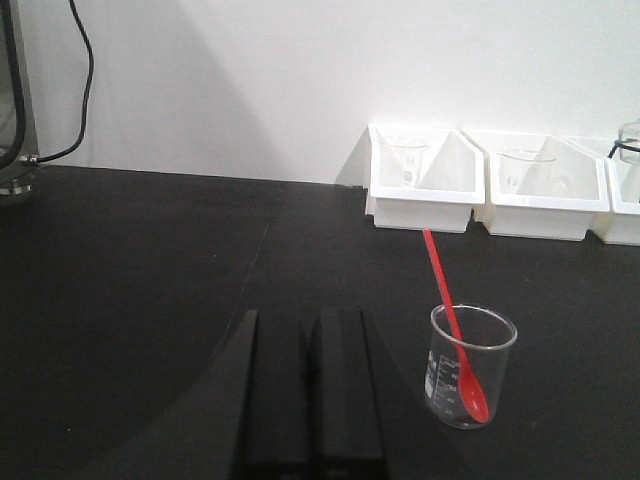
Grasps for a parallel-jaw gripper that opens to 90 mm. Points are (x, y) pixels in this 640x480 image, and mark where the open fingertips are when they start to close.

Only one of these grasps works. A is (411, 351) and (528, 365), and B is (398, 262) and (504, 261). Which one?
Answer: A

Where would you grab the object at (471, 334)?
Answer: [[402, 336], [522, 339]]

